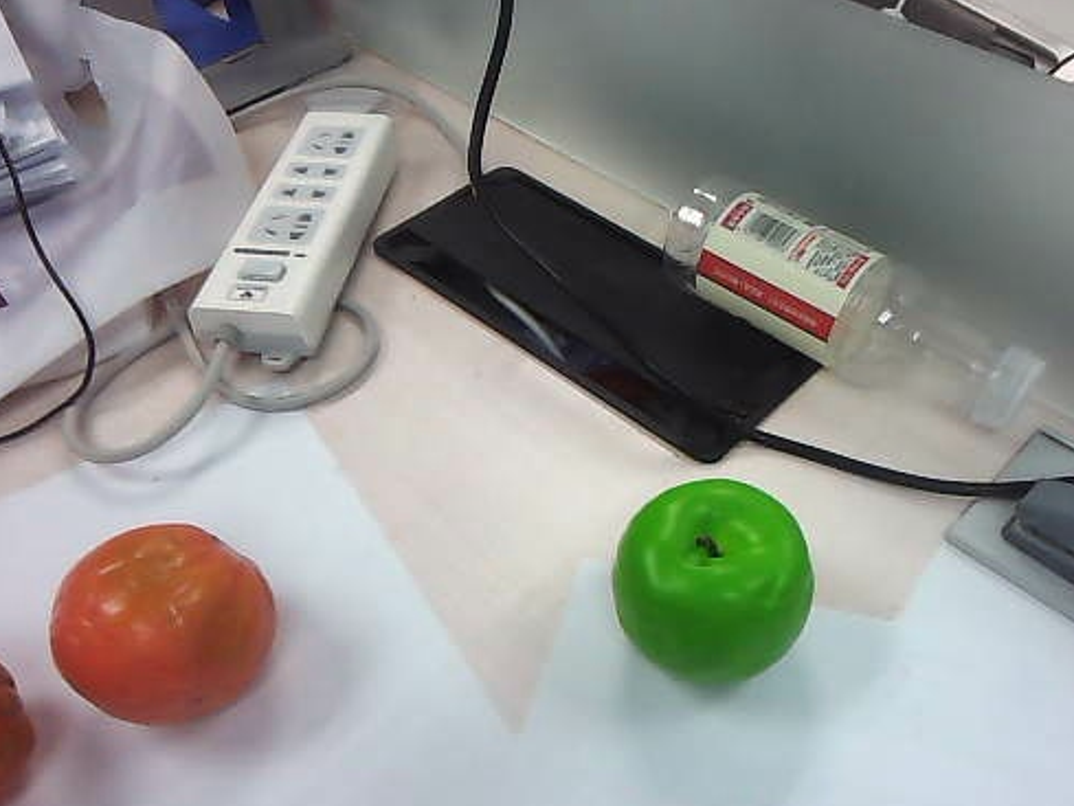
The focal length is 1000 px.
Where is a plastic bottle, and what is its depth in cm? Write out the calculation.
Pixel: (822, 293)
Endpoints: (676, 209), (1020, 404)
Size in the image = √((1020 - 676)² + (404 - 209)²) = 395 px
Actual size ≈ 20.6 cm
Distance = focal length · actual size / size in the image = 1000 · 20.6 / 395 = 52.2 cm
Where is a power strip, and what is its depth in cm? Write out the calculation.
Pixel: (266, 299)
Endpoints: (251, 209), (354, 253)
Size in the image = √((354 - 251)² + (253 - 209)²) = 112 px
Actual size ≈ 6.0 cm
Distance = focal length · actual size / size in the image = 1000 · 6.0 / 112 = 53.6 cm
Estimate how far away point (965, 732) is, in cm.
40.9
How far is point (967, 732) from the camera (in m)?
0.409
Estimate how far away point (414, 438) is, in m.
0.510
